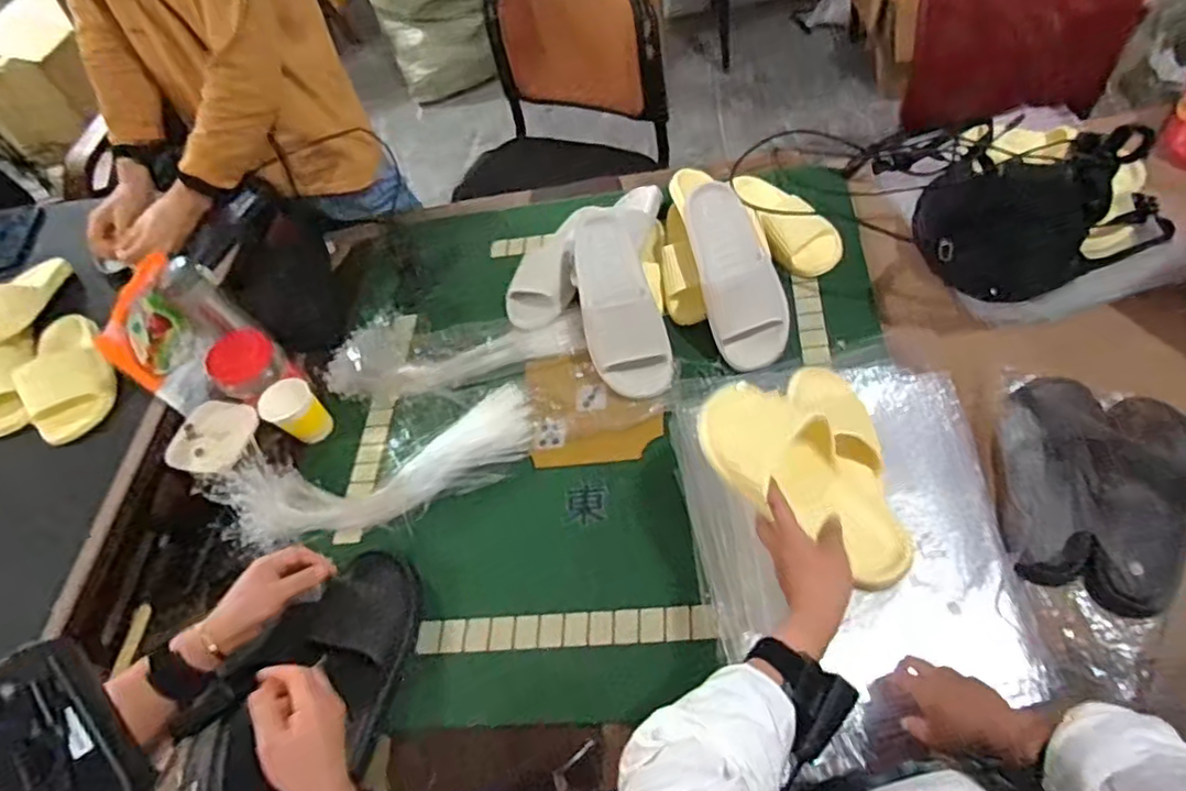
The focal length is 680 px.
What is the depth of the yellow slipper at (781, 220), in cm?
108.3
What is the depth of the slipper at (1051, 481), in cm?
78.9
